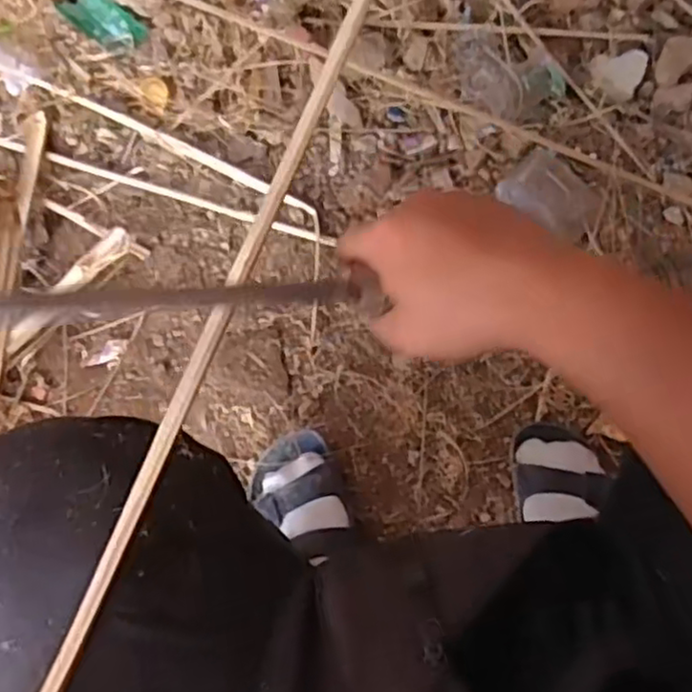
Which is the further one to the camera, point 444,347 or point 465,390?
point 465,390

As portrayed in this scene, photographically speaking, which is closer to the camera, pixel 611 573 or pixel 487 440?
pixel 611 573

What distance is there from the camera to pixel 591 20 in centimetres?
89.4

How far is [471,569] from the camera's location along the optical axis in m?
0.34

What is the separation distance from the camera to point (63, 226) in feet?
3.07

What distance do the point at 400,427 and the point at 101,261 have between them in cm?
41.7

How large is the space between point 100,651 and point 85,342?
0.58 metres

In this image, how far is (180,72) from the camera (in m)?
0.93

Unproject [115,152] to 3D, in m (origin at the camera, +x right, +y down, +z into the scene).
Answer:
(-0.300, -0.256, 0.936)

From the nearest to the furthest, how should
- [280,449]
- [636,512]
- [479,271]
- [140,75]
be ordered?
[479,271], [636,512], [280,449], [140,75]

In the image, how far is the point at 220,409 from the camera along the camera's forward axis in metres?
0.81

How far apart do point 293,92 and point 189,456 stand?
0.65 meters

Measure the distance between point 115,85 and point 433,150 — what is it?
1.394 feet

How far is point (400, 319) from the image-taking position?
0.36 m

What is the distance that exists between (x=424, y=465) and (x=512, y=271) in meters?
0.50

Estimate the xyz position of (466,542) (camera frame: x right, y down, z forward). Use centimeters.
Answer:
(6.8, 10.9, 37.4)

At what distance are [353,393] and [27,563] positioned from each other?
48.4 centimetres

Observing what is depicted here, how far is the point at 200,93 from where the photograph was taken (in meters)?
0.92

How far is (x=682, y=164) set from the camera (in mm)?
841

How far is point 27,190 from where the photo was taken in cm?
92.5

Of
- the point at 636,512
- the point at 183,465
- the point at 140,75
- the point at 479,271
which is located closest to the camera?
the point at 479,271

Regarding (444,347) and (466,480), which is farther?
(466,480)

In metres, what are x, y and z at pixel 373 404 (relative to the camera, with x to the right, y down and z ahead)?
(0.035, 0.070, 0.811)
